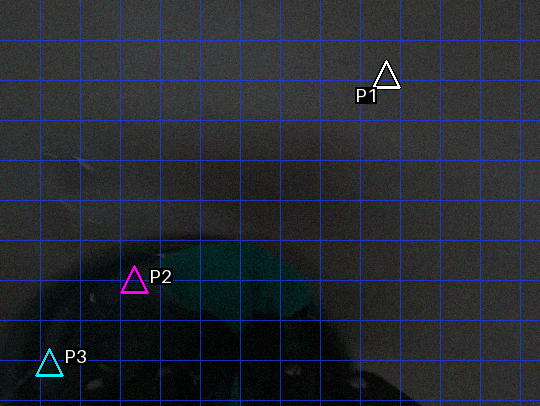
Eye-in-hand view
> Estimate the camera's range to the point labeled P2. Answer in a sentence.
I'd say 0.185m.
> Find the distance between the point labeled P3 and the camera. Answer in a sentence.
It's roughly 0.191m from the lens.
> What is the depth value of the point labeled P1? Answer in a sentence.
The camera is 0.170m from the point labeled P1.
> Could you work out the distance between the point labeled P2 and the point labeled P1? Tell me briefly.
Roughly 0.151m.
